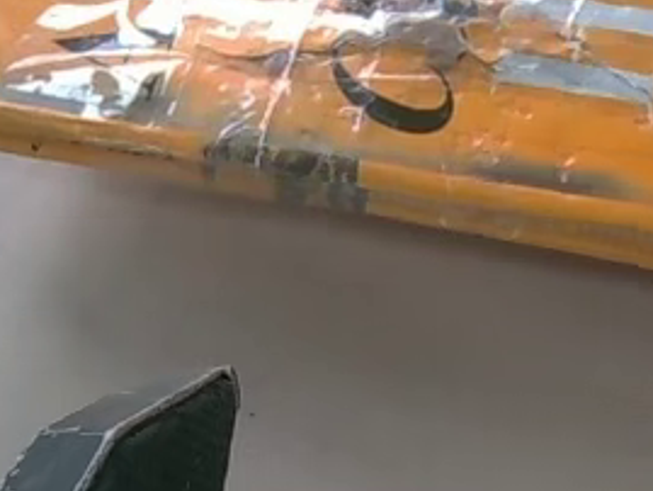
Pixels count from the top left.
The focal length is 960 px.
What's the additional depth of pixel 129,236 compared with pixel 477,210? 2.5 in
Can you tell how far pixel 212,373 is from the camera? 3.9 in
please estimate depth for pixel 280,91 8.1 in
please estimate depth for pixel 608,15 7.9 in
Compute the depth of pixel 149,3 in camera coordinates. 8.8 in
